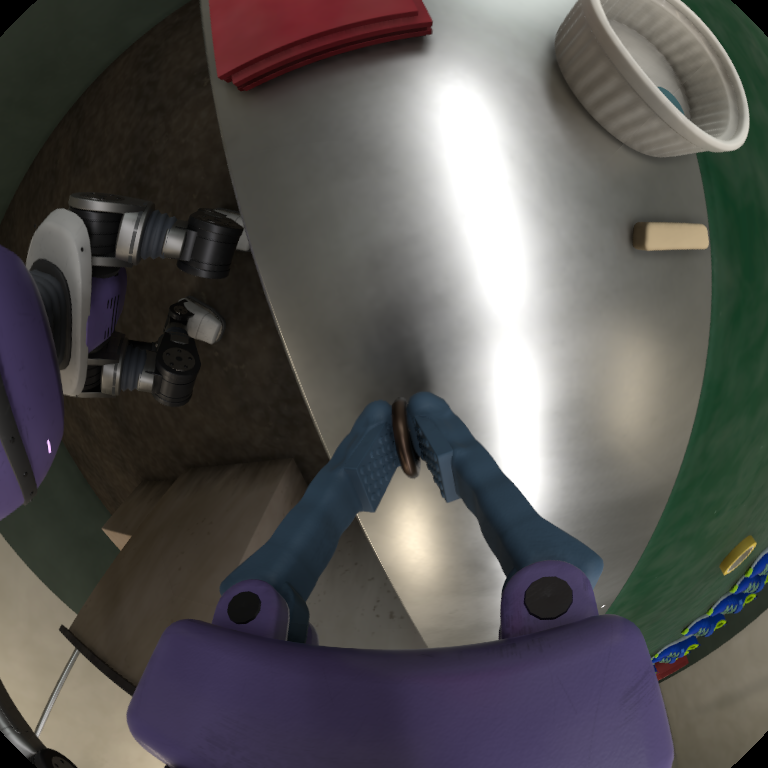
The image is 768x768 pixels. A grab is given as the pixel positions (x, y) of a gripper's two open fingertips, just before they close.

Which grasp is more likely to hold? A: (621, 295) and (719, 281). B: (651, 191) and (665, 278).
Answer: B

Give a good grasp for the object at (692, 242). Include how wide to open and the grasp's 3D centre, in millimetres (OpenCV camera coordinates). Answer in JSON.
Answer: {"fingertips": [[661, 199], [669, 270]], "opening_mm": 36, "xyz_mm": [138, -72, 95]}

